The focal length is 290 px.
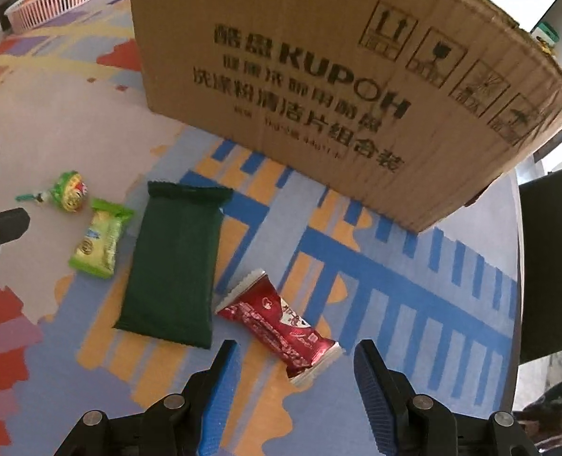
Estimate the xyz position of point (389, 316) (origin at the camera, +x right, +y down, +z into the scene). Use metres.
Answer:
(0.066, 0.053, 0.162)

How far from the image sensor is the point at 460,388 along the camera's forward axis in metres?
0.146

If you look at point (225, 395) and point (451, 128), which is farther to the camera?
point (451, 128)

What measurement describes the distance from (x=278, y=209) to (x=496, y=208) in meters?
0.221

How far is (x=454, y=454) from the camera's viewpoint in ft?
0.141

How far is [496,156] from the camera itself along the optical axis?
0.346 ft

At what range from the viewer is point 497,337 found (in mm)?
168

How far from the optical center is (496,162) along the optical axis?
0.353 feet

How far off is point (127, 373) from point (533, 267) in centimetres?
68.3

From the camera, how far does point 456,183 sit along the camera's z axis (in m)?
0.133

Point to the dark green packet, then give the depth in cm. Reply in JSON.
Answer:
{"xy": [174, 265], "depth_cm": 14.5}

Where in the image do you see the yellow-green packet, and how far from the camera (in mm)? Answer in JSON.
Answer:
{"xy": [99, 237], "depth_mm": 141}

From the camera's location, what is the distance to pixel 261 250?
0.168 m

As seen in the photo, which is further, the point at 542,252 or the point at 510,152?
the point at 542,252

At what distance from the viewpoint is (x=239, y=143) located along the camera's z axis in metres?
0.199

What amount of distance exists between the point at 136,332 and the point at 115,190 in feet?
0.317

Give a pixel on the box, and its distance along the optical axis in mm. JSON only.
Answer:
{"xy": [341, 63], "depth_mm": 113}

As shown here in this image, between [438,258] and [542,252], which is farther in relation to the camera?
[542,252]

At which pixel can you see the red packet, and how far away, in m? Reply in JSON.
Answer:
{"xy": [280, 321], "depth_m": 0.133}

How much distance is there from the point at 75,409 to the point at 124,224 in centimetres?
11.2

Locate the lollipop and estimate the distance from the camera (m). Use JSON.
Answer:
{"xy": [69, 190], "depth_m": 0.143}

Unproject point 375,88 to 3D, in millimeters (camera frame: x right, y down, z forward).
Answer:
(41, -64, 115)
